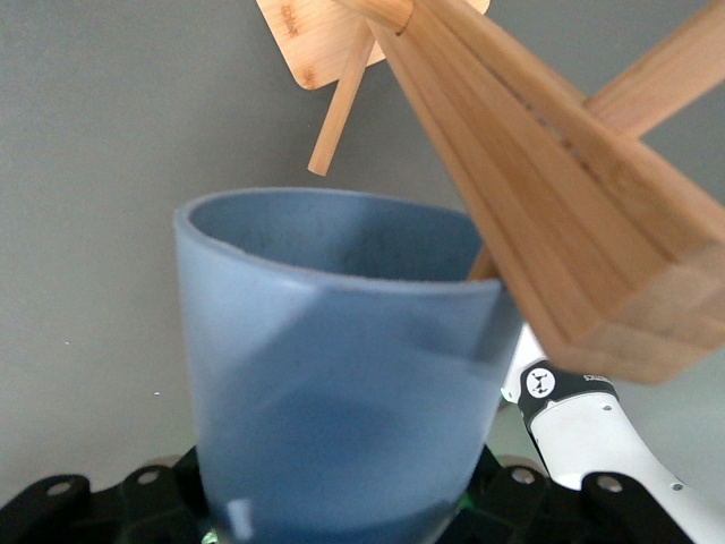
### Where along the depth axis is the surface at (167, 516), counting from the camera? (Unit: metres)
0.091 m

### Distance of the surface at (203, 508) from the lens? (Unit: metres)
0.092 m

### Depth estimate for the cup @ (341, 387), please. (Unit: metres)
0.075 m

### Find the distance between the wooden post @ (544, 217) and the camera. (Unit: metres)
0.074 m

